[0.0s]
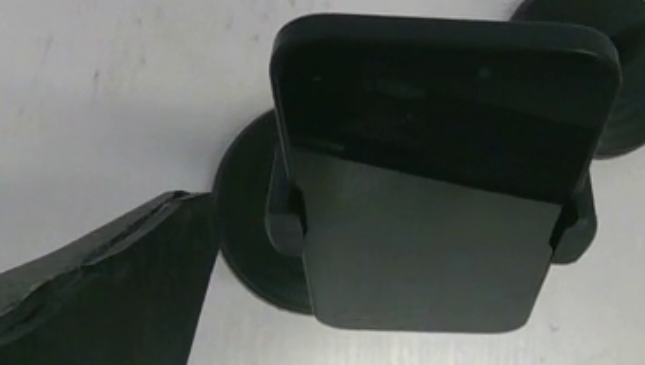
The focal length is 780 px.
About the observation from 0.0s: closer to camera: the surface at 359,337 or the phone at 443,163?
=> phone at 443,163
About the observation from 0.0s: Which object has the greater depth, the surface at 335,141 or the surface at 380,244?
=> surface at 380,244
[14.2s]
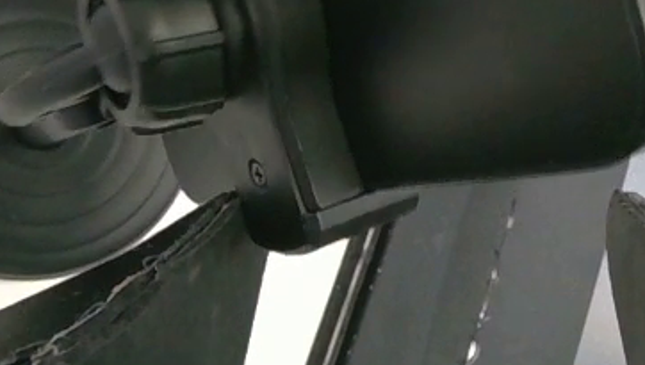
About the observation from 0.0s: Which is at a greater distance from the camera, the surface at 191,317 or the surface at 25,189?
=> surface at 25,189
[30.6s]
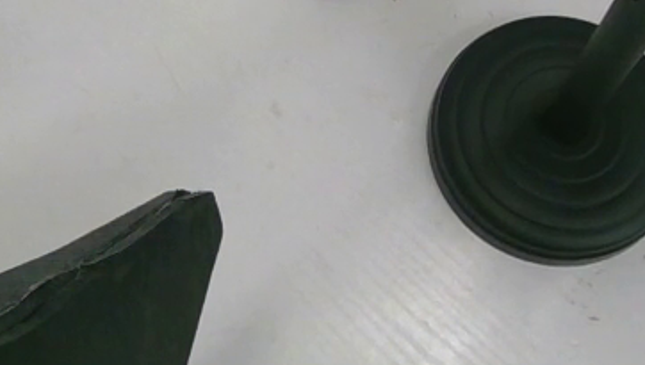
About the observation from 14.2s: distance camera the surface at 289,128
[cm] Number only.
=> 12.0
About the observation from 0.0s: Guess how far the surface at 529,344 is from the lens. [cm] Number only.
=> 42.5
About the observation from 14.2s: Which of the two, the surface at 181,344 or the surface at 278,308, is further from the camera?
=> surface at 278,308
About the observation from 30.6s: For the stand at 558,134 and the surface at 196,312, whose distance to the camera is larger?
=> stand at 558,134
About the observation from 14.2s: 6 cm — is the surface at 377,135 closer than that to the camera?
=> No.
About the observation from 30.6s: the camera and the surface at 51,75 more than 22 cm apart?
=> Yes.
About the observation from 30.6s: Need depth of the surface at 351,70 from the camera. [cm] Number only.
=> 34.8
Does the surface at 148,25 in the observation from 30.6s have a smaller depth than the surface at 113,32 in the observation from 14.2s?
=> No.
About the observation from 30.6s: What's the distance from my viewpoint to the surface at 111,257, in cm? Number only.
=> 11.3
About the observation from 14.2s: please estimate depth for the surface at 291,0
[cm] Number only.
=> 11.5
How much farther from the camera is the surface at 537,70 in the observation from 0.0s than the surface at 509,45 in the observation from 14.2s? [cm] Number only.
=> 5.3
